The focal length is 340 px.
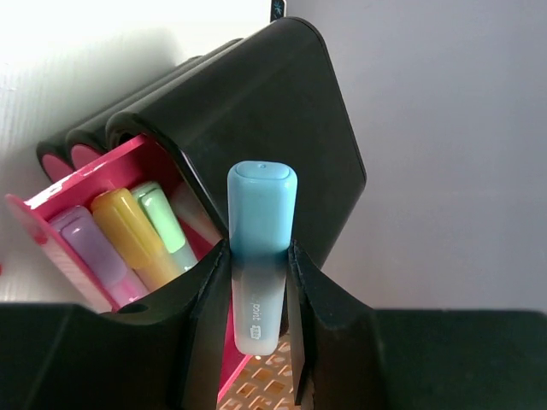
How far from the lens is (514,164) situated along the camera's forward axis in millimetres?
356

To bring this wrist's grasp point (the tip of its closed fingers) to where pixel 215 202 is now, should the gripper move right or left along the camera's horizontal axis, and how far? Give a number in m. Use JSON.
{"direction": "left", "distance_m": 0.027}

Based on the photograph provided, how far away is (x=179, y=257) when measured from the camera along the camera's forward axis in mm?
212

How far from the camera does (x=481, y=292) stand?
36.3 cm

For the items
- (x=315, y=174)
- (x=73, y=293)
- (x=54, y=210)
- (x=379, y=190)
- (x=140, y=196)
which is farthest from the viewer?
(x=379, y=190)

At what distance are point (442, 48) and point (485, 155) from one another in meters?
0.148

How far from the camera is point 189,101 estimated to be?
0.632ft

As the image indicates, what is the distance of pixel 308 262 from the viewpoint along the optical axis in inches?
4.51

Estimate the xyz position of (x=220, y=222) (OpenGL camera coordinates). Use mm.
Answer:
(-31, -7, -196)

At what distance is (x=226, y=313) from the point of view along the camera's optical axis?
0.119 meters

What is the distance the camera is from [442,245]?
1.283 feet

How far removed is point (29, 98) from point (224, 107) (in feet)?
0.608

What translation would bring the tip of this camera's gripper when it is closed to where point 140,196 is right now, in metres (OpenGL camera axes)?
(-0.070, 0.025, -0.043)

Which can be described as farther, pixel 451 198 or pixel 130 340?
pixel 451 198

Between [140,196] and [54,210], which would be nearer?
[54,210]

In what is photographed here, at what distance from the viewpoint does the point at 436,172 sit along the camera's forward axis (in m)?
0.403

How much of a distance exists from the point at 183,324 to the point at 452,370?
49mm

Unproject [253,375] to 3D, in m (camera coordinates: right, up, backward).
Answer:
(-0.019, -0.152, -0.305)

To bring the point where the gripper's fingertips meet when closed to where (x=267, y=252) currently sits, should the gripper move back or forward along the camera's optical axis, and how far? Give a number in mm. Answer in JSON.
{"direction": "back", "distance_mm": 24}

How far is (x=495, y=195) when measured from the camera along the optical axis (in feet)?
1.194

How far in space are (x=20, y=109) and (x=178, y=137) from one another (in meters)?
0.182

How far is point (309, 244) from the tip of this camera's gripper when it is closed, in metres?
0.124

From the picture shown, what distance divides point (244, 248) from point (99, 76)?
283 millimetres

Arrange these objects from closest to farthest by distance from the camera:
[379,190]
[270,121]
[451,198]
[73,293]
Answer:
1. [270,121]
2. [73,293]
3. [451,198]
4. [379,190]

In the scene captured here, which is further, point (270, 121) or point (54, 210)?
point (270, 121)

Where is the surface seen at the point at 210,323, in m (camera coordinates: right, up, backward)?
(-0.017, -0.030, -0.089)

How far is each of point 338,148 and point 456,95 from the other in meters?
0.204
